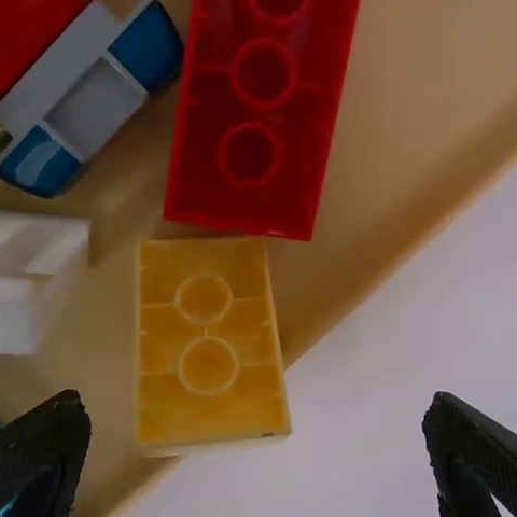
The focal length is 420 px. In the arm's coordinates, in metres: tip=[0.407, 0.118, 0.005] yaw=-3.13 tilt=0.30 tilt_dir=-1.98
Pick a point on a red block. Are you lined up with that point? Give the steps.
Red block: at (266, 59)
Spot straight below the gripper: (254, 415)
Gap right in the image ≈ 0.004 m
Gap up in the image ≈ 0.076 m
Image right, in the arm's axes = (cos(yaw), sin(yaw)) = (cos(-3.13), sin(-3.13)) = (-1.000, -0.012)
Image up, in the arm's axes = (-sin(yaw), cos(yaw)) = (0.012, -1.000)
Move = gap right * image right + gap up * image up = 0.004 * (-1.000, -0.012) + 0.076 * (0.012, -1.000) = (-0.003, -0.076) m
Goal = tip + move = (0.407, 0.118) + (-0.003, -0.076) = (0.404, 0.042) m
Distance to move = sqrt((-0.003)^2 + (-0.076)^2) = 0.076 m
Lined up (within 0.02 m)? 0.076 >= 0.02, so no
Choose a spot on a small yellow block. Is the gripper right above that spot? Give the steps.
Small yellow block: at (211, 371)
Spot straight below the gripper: (254, 415)
Gap right in the image ≈ -0.009 m
Gap up in the image ≈ 0.012 m
Image right, in the arm's axes = (cos(yaw), sin(yaw)) = (cos(-3.13), sin(-3.13)) = (-1.000, -0.012)
Image up, in the arm's axes = (-sin(yaw), cos(yaw)) = (0.012, -1.000)
Move = gap right * image right + gap up * image up = -0.009 * (-1.000, -0.012) + 0.012 * (0.012, -1.000) = (0.009, -0.012) m
Goal = tip + move = (0.407, 0.118) + (0.009, -0.012) = (0.416, 0.106) m
Distance to move = sqrt(0.009^2 + (-0.012)^2) = 0.015 m
Lined up (within 0.02 m)? 0.015 < 0.02, so yes
